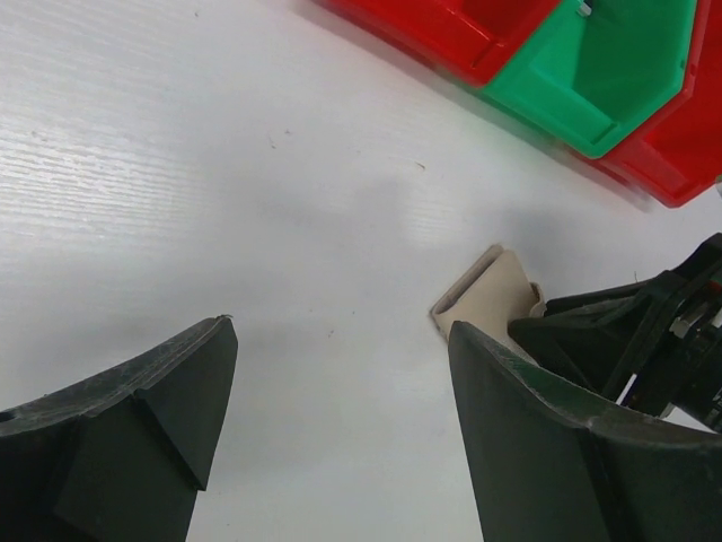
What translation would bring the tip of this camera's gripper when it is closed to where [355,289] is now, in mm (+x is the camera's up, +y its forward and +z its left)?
(7, 138, -3)

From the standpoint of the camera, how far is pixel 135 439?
0.278ft

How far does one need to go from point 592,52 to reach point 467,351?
34.0 centimetres

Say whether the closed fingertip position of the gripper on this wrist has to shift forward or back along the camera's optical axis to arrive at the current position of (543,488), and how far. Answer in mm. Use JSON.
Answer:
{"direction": "back", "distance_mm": 75}

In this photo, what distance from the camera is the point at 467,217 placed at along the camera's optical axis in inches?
13.04

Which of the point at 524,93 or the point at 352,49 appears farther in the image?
the point at 524,93

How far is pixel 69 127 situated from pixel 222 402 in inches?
5.87

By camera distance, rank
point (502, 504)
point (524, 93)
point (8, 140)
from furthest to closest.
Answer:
point (524, 93), point (8, 140), point (502, 504)

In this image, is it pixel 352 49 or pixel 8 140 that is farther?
pixel 352 49

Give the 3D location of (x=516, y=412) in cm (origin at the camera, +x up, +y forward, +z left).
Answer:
(-2.5, 8.7, -2.8)

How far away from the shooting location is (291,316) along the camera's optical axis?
26.7 centimetres

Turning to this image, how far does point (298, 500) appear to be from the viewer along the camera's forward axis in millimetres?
274

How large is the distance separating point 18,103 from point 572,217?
36.4cm

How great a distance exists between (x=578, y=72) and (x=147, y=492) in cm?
40.1

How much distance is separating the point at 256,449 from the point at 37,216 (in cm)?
15.4

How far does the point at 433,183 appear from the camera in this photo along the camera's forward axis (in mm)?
314

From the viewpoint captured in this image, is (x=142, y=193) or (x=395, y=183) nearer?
(x=142, y=193)

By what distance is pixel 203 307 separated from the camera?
242mm

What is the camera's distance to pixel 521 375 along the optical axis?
0.318 feet

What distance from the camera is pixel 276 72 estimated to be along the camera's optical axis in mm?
256

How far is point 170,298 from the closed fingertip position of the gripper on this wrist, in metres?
0.120

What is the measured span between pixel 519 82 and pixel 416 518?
0.284 meters

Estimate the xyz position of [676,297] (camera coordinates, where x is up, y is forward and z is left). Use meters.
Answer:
(-0.012, 0.230, -0.148)

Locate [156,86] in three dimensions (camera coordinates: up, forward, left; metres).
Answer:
(0.086, 0.226, 0.095)

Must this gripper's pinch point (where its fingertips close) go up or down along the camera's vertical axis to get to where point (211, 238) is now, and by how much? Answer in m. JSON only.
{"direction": "up", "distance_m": 0.034}

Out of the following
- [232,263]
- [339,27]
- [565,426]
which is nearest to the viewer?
[565,426]

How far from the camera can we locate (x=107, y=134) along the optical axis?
0.216 metres
